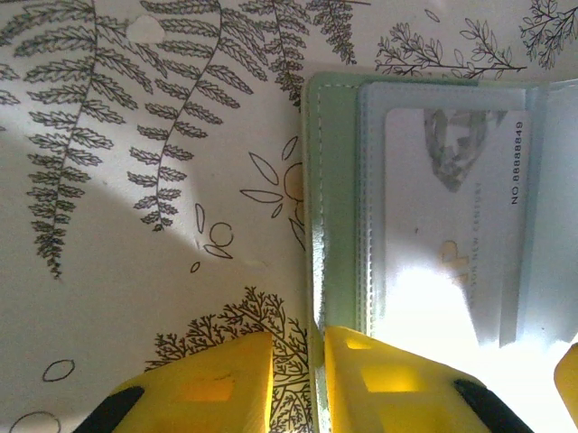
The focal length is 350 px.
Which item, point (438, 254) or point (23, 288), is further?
point (438, 254)

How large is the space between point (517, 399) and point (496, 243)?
64 millimetres

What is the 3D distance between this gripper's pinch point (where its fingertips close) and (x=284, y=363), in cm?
0.7

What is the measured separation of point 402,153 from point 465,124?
2.3cm

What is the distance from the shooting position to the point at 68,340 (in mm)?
75

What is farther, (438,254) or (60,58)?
(438,254)

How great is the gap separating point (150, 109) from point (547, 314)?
0.462 ft

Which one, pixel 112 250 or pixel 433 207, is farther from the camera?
pixel 433 207

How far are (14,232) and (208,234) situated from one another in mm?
38

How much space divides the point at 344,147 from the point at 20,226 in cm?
7.4

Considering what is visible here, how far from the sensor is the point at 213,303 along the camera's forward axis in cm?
8.7

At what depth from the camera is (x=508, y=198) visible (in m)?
0.109

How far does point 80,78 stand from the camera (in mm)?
70

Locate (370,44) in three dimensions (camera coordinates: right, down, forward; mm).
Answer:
(21, -46, 94)

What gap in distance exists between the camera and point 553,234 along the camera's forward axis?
117 mm

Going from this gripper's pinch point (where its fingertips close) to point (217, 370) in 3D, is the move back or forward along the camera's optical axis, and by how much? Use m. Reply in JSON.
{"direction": "back", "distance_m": 0.023}

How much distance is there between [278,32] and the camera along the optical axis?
0.276ft

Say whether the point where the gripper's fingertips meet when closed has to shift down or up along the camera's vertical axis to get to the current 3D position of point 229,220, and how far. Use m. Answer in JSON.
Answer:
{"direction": "up", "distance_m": 0.034}

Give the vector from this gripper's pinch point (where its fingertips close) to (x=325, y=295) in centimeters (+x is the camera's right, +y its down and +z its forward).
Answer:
(0.7, -1.3, 0.0)

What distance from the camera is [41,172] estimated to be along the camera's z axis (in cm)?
7.0

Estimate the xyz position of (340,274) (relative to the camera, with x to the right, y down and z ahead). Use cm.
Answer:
(1.3, 1.5, 9.4)

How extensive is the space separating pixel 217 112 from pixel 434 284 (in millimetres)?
77

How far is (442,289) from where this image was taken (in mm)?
104

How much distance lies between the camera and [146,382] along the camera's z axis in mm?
66

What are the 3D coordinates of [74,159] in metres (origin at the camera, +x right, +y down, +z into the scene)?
(-0.045, -0.012, 0.072)
